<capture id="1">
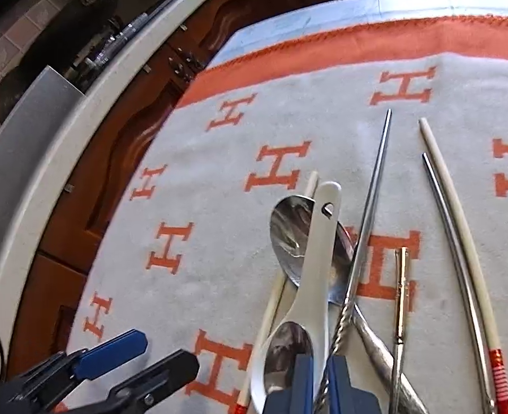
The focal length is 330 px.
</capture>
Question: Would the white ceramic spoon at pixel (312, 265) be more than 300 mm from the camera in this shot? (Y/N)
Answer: N

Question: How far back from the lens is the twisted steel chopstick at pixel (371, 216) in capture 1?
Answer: I'd estimate 174 mm.

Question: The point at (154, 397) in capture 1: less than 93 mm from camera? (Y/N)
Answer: N

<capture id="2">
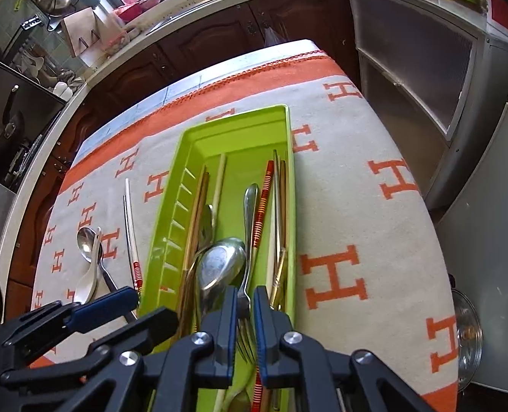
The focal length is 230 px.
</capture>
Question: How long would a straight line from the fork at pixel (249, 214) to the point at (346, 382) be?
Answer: It comes to 160 mm.

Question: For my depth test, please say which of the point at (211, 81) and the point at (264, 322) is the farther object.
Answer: The point at (211, 81) is deeper.

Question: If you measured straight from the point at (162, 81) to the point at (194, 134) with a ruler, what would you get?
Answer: Best guess: 779 mm.

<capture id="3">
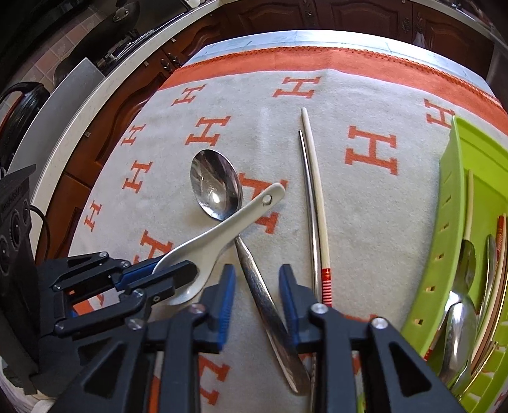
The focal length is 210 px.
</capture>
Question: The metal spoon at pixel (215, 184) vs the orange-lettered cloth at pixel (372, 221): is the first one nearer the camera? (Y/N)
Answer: N

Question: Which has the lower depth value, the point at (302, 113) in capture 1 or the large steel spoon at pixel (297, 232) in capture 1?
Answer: The large steel spoon at pixel (297, 232) in capture 1, I think.

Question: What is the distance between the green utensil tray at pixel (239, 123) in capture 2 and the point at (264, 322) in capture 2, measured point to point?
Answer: They're about 201 mm apart.

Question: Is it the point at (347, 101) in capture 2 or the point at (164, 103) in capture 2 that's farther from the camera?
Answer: That's the point at (164, 103) in capture 2.

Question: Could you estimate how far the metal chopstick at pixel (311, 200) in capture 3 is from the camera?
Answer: The camera is 145 mm from the metal chopstick at pixel (311, 200) in capture 3.

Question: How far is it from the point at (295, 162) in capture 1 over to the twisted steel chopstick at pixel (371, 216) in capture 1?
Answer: Roughly 81 mm.

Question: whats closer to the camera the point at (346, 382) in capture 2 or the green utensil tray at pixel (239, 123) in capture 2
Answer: The point at (346, 382) in capture 2 is nearer the lens.

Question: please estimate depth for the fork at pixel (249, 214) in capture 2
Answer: Roughly 206 mm from the viewpoint.

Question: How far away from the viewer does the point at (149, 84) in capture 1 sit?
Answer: 517 mm, roughly.

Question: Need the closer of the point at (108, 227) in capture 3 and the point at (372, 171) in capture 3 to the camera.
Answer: That would be the point at (372, 171) in capture 3.

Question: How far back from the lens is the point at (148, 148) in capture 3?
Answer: Maybe 252 mm.

